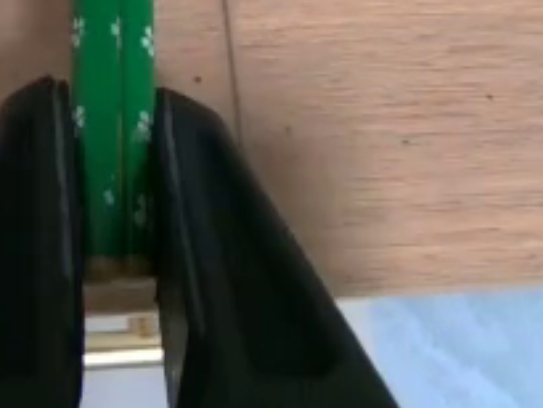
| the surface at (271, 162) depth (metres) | 0.155 |
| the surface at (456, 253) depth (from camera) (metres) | 0.162 |
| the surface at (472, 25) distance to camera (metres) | 0.169 |
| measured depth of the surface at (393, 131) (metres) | 0.162 |
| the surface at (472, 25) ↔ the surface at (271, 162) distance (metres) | 0.046 |
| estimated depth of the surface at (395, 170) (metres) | 0.161 |
